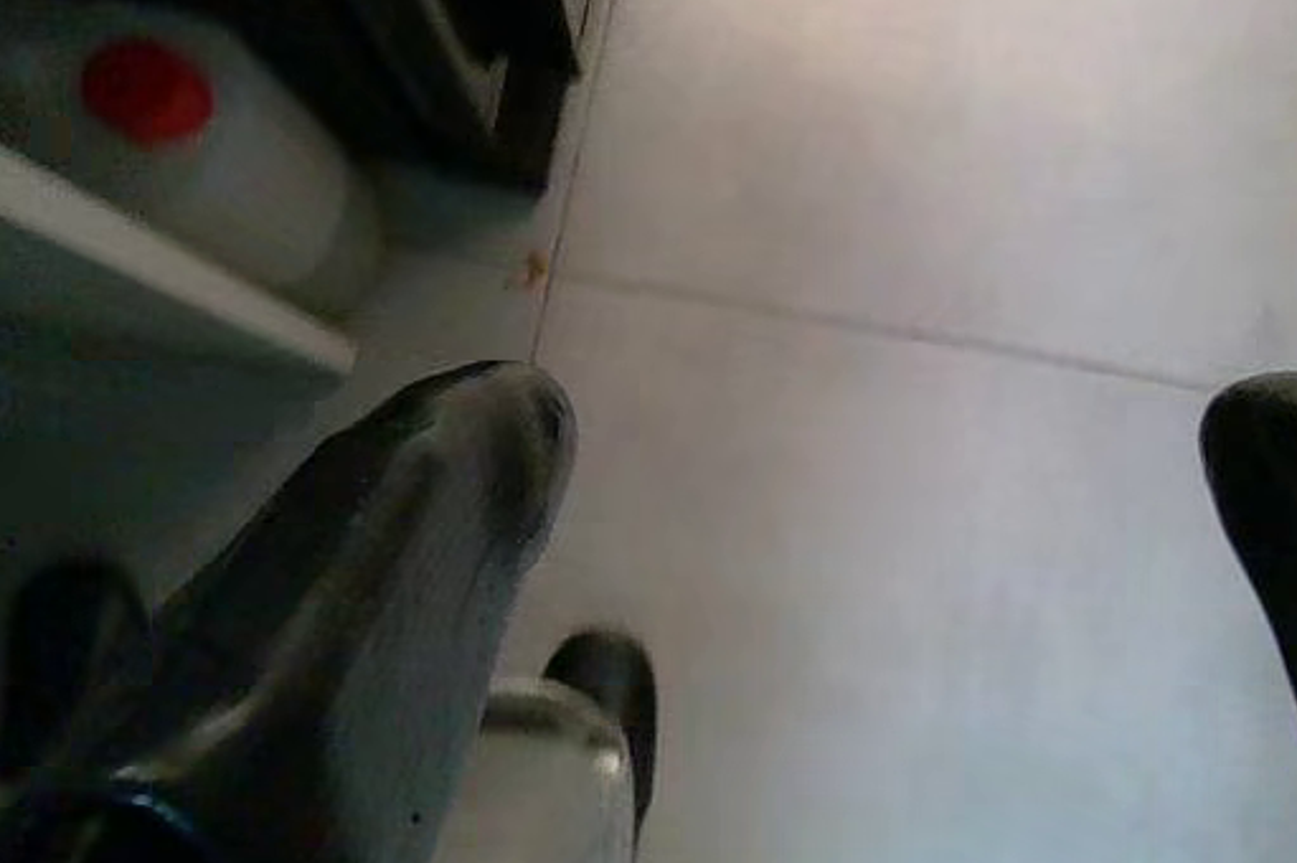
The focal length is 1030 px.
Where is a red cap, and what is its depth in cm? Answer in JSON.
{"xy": [181, 130], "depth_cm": 44.2}
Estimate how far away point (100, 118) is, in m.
0.424
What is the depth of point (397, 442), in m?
0.075
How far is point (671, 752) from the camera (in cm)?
61.4
